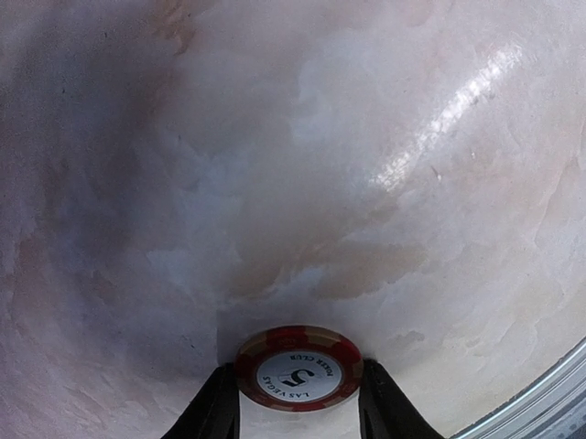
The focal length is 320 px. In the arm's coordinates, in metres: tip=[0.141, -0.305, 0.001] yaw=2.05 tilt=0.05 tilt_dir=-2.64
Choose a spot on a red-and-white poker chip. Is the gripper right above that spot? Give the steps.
Red-and-white poker chip: pixel (289, 368)
Going straight down, the gripper lands at: (297, 380)
Offset right in the image ≈ -0.002 m
Offset up in the image ≈ 0.009 m
Image right, in the arm's axes = (cos(yaw), sin(yaw)) = (cos(2.05), sin(2.05)) = (-0.461, 0.887)
Image up, in the arm's axes = (-sin(yaw), cos(yaw)) = (-0.887, -0.461)
Move = offset right * image right + offset up * image up = -0.002 * (-0.461, 0.887) + 0.009 * (-0.887, -0.461) = (-0.007, -0.006) m
Target = tip + move = (0.141, -0.305) + (-0.007, -0.006) = (0.134, -0.311) m
Length of the move = sqrt((-0.007)^2 + (-0.006)^2) = 0.009 m
Lined up (within 0.02 m)? 0.009 < 0.02, so yes
